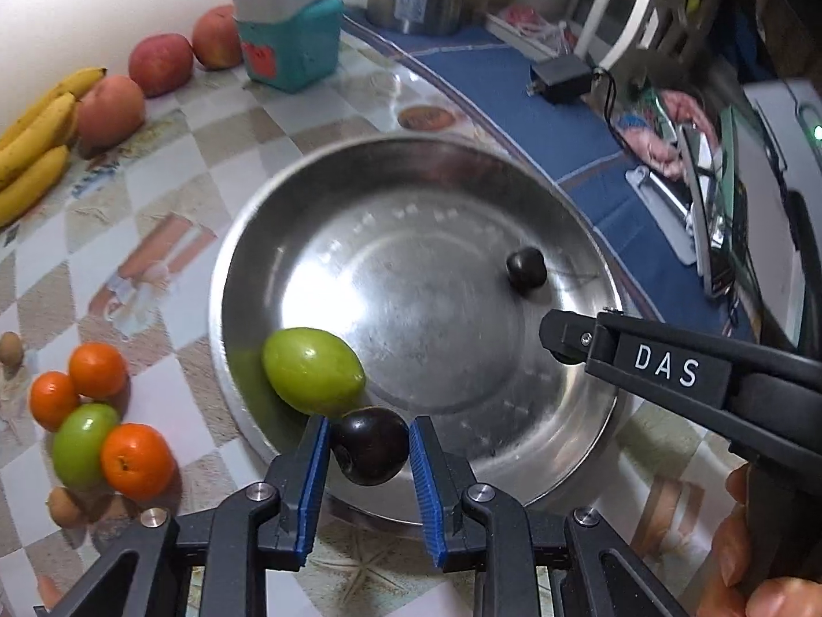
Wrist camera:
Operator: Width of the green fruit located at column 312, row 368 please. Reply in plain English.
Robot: In reality, the green fruit located at column 312, row 368 is 2.0 inches wide.
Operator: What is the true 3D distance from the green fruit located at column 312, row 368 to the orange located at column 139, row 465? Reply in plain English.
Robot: The green fruit located at column 312, row 368 and the orange located at column 139, row 465 are 3.9 inches apart.
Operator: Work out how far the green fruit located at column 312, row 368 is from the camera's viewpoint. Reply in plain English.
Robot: The photo places the green fruit located at column 312, row 368 at a depth of 6.0 inches.
